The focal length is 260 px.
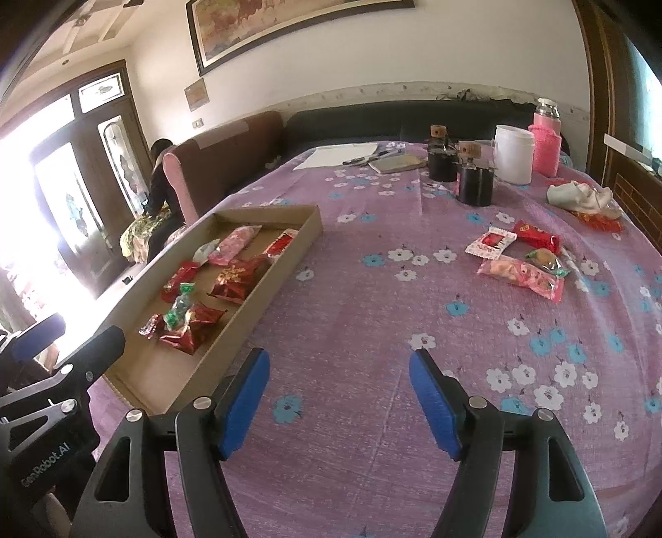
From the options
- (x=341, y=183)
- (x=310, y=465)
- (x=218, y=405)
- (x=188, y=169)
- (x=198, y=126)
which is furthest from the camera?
(x=198, y=126)

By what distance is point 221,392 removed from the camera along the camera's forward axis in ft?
0.260

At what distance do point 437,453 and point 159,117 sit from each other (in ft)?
11.404

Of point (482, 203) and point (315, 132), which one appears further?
point (315, 132)

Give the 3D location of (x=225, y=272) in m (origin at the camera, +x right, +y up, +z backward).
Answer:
(-0.121, 0.014, -0.257)

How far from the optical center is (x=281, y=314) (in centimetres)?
23.4

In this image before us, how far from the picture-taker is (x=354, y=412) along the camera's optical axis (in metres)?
0.154

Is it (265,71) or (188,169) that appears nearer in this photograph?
(188,169)

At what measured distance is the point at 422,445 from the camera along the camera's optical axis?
0.421ft

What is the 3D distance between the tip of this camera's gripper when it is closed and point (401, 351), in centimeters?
7.3

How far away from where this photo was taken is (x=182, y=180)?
1.115 metres

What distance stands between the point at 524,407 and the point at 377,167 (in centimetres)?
49.3

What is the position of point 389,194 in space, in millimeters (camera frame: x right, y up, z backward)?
(83, 145, -384)

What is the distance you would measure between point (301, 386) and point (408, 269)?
153mm

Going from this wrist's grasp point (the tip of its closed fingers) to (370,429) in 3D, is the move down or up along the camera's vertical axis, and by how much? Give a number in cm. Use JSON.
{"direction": "down", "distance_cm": 5.6}

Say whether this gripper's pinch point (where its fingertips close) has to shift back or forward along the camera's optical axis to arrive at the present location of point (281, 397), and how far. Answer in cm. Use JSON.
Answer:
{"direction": "forward", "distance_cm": 4.1}

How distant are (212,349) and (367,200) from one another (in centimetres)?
30.6

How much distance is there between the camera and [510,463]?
0.101 m

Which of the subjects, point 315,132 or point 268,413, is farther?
point 315,132

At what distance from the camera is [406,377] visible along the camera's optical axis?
167 millimetres

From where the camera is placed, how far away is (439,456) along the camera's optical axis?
12.0 cm

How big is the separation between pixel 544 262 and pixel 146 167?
11.963 feet

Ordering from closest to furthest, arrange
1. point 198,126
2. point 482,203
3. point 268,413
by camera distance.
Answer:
point 268,413, point 482,203, point 198,126

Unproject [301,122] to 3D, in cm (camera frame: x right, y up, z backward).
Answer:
(-24.2, 110.4, -146.1)

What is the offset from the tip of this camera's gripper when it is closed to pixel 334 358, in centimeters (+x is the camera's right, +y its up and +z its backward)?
(-0.3, -1.9, -6.1)

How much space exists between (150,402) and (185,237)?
25.3 centimetres

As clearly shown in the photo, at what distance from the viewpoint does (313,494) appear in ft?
0.377
